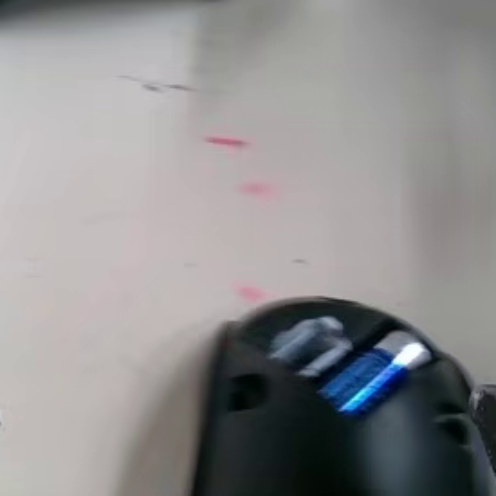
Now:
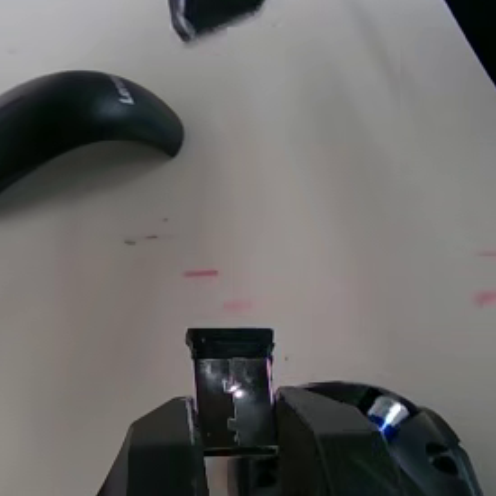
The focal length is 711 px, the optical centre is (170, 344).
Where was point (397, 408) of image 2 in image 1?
[416, 349]
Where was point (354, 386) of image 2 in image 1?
[370, 312]
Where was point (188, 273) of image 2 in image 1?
[209, 136]
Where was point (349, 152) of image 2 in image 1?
[432, 33]
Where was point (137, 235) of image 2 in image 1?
[161, 80]
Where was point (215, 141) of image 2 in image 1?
out of view
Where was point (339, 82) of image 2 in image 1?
out of view
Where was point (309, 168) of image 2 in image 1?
[380, 42]
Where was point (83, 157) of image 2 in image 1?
out of view
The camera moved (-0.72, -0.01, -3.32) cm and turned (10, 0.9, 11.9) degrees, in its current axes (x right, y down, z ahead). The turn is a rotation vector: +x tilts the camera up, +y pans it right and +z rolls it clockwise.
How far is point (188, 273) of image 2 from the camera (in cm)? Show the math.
Same point in image 1: (209, 136)
Lens distortion: small
Corrected for the turn = (209, 136) rotated by (-10, -0.9, -11.9) degrees = (167, 262)
Disparity in x = 167 - 188 = -21 px
Pixels from centre = 167 - 170 = -3 px
Depth = (focal length · move right - pixels from centre · move ahead) / disparity = (711 · (-0.72) - (-3) · (-3.32)) / (-21) = (-511.92 - 9.96) / (-21) = -521.88 / (-21) = 24.9 cm
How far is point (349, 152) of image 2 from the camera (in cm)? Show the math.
Same point in image 1: (432, 33)
Lens distortion: too large to triangulate
Depth by eye ≈ 29.1 cm
